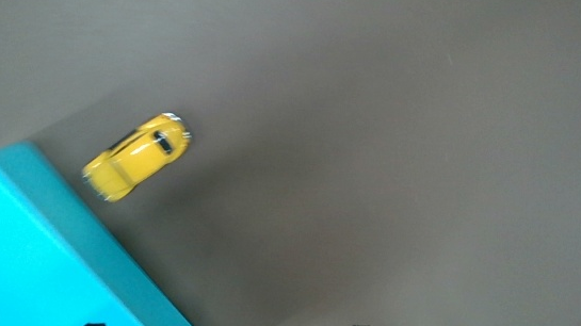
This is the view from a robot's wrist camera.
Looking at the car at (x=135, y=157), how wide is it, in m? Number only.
0.040
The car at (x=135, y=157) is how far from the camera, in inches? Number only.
14.1
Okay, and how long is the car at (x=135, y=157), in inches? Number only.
3.9
